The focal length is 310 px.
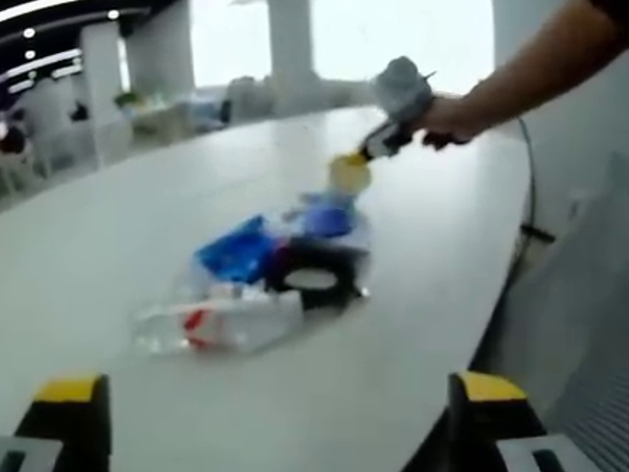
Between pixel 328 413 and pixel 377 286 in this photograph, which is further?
pixel 377 286

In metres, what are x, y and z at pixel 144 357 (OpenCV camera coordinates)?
(-0.170, 0.123, 0.260)

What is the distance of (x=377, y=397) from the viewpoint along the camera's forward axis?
23.8 cm

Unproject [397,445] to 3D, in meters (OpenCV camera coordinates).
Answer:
(0.072, 0.163, 0.197)

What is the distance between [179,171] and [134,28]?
601.7 cm

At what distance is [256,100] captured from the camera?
2.362 metres

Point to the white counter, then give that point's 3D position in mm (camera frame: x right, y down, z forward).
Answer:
(234, 446), at (-58, 165, 193)

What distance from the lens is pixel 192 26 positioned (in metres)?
3.575

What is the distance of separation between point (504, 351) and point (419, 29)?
264.9cm

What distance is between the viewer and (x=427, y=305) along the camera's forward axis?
0.340 m

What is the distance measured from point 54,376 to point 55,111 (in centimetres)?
249.6

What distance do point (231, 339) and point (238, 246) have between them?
0.156m

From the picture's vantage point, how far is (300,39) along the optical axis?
2724 mm

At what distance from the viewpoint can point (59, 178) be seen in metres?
1.613

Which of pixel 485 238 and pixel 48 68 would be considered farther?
pixel 48 68

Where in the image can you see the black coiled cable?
[313, 277]

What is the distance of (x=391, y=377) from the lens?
0.256 meters

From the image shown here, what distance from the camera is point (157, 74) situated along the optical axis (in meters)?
4.453

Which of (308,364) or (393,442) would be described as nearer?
(393,442)
